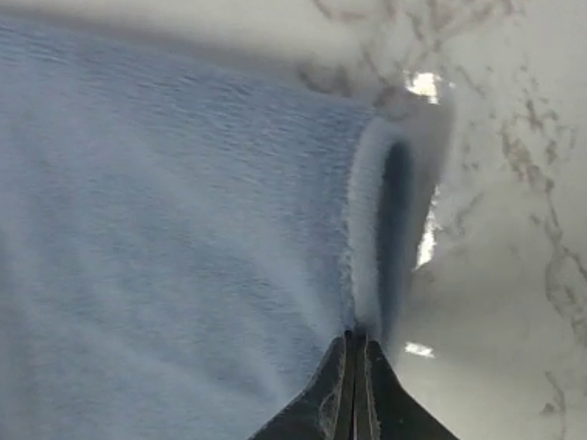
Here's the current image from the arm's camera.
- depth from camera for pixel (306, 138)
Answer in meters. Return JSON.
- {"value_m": 0.146}
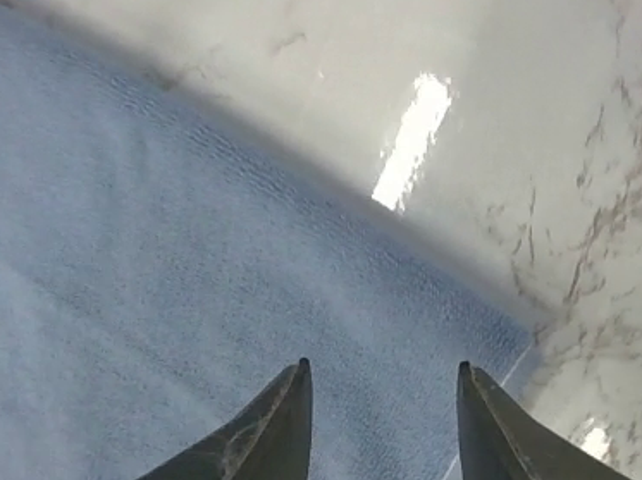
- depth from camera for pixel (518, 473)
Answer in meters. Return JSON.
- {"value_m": 0.084}
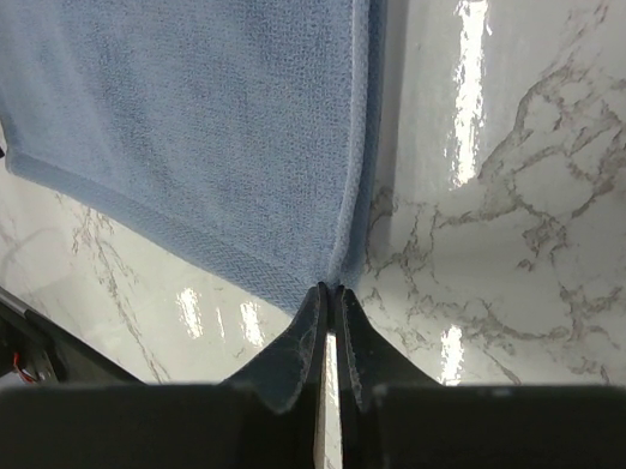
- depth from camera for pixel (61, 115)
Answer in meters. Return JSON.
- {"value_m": 0.239}
